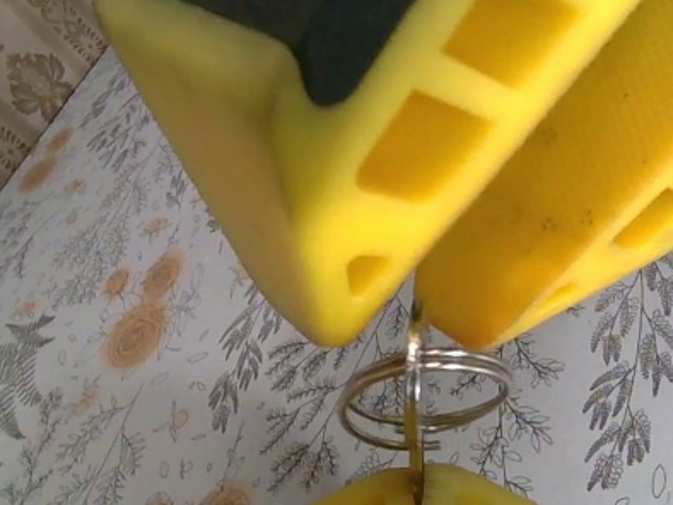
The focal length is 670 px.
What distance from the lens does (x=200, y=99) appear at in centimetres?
4.9

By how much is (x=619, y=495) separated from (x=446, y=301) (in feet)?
0.551

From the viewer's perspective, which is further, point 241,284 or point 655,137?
point 241,284

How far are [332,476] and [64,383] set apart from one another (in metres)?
0.205

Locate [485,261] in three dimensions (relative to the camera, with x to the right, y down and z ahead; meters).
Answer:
(0.020, 0.001, 0.088)

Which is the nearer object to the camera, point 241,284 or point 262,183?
point 262,183

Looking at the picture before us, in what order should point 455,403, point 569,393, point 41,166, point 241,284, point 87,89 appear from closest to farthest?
point 569,393, point 455,403, point 241,284, point 41,166, point 87,89

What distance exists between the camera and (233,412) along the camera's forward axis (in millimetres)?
329

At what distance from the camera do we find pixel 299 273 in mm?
56

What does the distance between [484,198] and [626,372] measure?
184 millimetres

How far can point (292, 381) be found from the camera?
32.2cm

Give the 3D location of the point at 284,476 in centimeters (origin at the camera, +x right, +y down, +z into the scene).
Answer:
(-2.2, 9.8, 29.2)

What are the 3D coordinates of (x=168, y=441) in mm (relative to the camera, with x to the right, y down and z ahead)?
(-83, 94, 339)

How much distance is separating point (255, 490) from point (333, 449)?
4.1cm

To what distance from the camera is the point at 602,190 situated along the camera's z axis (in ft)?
0.252

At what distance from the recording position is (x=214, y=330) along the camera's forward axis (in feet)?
1.214

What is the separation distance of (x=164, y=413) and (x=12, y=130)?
40.5 centimetres

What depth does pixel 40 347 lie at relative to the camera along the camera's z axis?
0.444 m

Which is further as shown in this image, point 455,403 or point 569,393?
point 455,403

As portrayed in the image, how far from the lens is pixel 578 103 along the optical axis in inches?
3.15

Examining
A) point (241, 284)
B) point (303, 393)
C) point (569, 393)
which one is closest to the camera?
point (569, 393)

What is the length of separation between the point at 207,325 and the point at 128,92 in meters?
0.319

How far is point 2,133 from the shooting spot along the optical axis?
634mm
